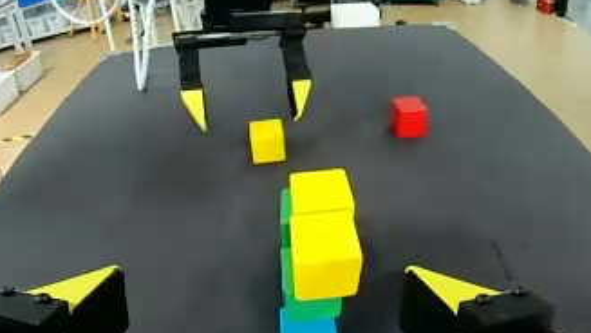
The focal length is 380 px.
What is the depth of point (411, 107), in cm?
37.3
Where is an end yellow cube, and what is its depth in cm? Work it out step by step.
Pixel: (315, 189)
Edges: (291, 191), (351, 191)
Span in pixels = 351 - 291 = 60 px
Real span ≈ 3.0 cm
Distance = focal length · real span / span in pixels = 380 · 3.0 / 60 = 19.0 cm
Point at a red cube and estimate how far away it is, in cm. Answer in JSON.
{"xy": [407, 111], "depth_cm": 36.7}
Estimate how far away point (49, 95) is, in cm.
256.8
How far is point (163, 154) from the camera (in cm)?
39.0
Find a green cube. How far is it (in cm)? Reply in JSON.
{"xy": [299, 310], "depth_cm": 18.7}
